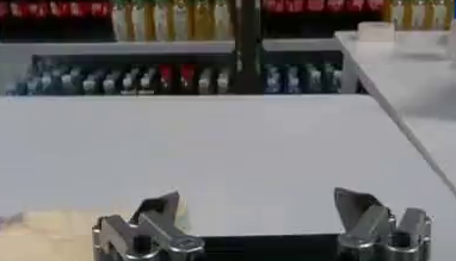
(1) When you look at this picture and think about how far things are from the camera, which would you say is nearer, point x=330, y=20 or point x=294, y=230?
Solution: Point x=294, y=230.
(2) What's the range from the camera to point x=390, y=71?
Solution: I'd estimate 0.828 m.
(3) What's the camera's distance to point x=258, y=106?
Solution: That's 0.643 m.
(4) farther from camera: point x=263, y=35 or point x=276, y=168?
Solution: That would be point x=263, y=35.
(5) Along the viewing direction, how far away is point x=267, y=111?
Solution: Looks like 0.628 m.
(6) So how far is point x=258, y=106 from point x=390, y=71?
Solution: Around 0.362 m.
